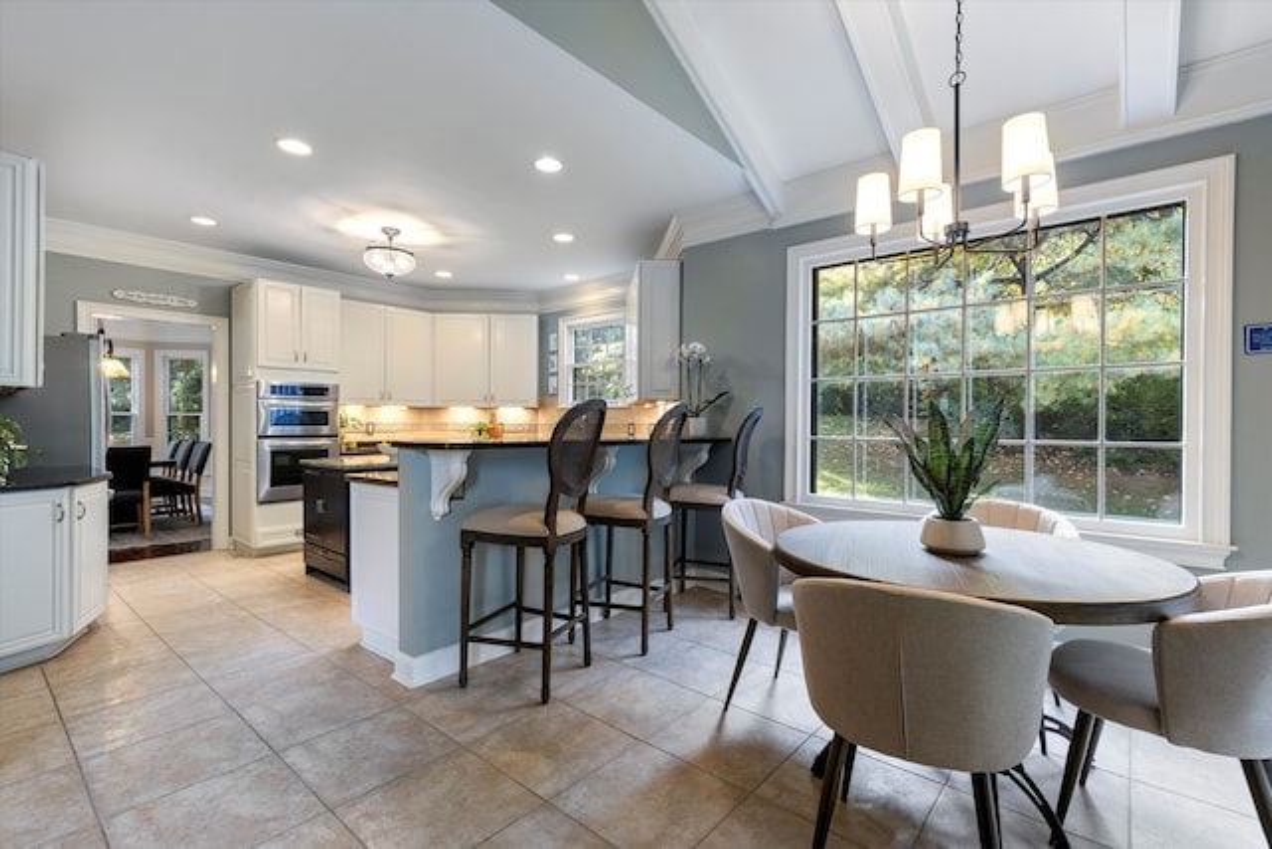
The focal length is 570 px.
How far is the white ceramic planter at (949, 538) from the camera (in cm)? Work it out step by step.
Endpoints: (920, 532), (985, 538)
Physical size: about 20.9 cm
Size in pixels = sqrt((985 - 920)^2 + (538 - 532)^2) = 65 px
Distance = focal length * physical size / size in pixels = 570 * 20.9 / 65 = 183.3 cm
